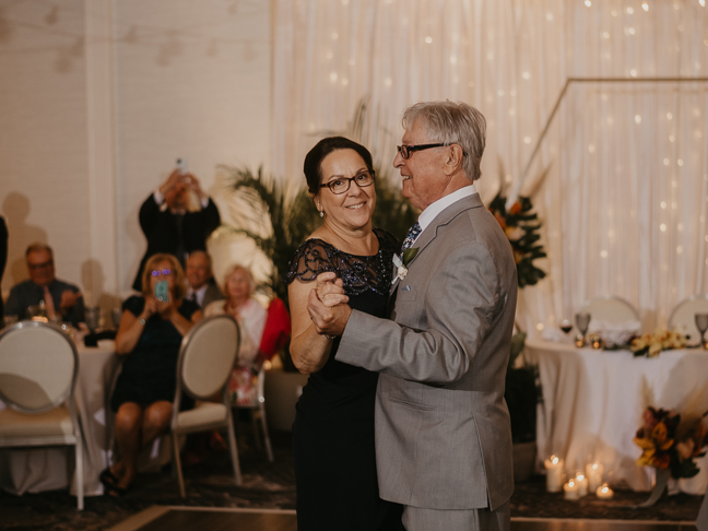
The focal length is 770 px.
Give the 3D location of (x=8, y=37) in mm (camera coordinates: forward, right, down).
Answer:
(7432, -3267, -2154)

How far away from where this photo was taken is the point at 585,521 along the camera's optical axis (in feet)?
12.8

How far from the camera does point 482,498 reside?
1.69 m

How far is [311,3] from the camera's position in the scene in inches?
272

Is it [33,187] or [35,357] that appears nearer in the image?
[35,357]

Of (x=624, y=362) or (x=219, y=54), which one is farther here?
(x=219, y=54)

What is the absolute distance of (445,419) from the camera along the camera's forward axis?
172cm

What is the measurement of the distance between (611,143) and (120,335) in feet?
13.8

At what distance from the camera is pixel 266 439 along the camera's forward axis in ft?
17.3

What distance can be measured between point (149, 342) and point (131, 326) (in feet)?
0.46

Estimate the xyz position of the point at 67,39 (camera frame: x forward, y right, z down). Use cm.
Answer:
(735, -269, -212)

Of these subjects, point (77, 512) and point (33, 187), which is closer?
point (77, 512)

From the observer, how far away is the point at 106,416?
461 cm

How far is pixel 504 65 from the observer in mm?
6606

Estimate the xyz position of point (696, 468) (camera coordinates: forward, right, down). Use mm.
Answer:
(4092, 1834, 1086)

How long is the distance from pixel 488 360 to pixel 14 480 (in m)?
3.72

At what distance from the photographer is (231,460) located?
5.13m

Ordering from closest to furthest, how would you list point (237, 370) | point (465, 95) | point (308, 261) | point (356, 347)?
point (356, 347) → point (308, 261) → point (237, 370) → point (465, 95)

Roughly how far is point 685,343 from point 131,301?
3.25m

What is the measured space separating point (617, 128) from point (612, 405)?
2870 millimetres

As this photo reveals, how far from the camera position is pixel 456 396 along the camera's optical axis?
1724 mm

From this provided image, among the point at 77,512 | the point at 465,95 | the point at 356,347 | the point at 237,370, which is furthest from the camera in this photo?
the point at 465,95

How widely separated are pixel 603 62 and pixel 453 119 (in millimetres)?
5136
